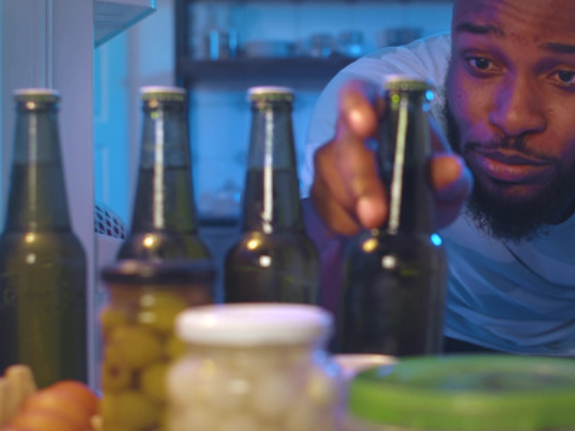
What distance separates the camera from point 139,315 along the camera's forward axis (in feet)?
2.02

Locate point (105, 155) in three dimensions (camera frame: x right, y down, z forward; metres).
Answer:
(-0.74, -0.25, 3.62)

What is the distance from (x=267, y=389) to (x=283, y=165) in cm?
29

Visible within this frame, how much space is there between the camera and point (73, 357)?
0.82 metres

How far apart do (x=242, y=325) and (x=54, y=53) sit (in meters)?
0.62

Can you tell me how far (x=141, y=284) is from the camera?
60 centimetres

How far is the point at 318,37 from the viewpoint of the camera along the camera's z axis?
3.54 metres

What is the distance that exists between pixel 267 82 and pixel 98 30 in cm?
244

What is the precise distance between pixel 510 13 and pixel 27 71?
89 centimetres

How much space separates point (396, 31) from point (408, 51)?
166cm

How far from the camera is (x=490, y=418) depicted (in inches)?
18.1

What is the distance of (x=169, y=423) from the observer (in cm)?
57

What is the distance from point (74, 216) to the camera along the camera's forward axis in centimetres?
100

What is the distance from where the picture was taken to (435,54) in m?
1.89

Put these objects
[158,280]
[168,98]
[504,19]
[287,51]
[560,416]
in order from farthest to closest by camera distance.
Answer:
1. [287,51]
2. [504,19]
3. [168,98]
4. [158,280]
5. [560,416]

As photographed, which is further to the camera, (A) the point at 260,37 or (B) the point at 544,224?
(A) the point at 260,37

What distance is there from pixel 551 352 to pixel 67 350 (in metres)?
1.39

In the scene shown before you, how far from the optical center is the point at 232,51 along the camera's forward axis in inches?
142

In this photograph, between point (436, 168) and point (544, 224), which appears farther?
point (544, 224)

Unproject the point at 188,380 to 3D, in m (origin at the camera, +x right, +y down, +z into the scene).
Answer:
(-0.06, 0.10, 0.53)

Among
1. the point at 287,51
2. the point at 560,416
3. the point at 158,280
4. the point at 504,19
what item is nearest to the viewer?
the point at 560,416

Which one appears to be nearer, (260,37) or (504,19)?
(504,19)

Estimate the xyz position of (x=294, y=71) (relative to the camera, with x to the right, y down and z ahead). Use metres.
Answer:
(0.03, -0.60, 3.53)
